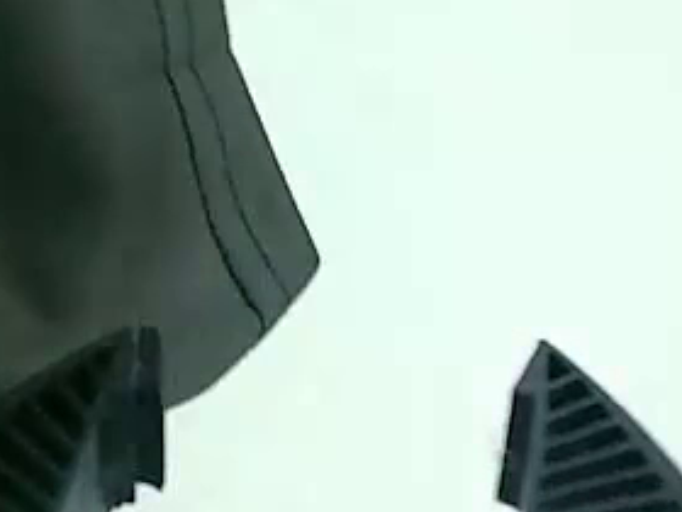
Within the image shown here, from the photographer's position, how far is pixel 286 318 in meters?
0.20

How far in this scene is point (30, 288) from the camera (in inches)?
7.03

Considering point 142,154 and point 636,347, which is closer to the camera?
point 142,154

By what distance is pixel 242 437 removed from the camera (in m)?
0.20

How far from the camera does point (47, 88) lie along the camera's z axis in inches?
6.88

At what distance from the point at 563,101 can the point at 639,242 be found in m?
0.03

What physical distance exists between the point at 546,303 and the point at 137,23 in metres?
0.10

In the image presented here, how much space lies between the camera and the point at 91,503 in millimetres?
112

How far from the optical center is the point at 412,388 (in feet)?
0.69

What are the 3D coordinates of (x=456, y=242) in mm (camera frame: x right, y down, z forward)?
(22, -3, 212)

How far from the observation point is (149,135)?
0.605 ft

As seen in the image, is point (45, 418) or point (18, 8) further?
point (18, 8)

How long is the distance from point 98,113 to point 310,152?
40mm

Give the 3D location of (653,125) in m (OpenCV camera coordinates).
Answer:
(0.063, -0.026, 0.229)

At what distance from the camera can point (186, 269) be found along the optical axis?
0.19 metres

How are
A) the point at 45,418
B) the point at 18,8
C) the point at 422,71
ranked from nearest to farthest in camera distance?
the point at 45,418 < the point at 18,8 < the point at 422,71

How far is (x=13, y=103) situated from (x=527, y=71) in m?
0.10

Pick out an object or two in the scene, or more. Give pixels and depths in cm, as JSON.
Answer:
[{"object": "stitched hem", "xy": [225, 152], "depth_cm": 19.2}]
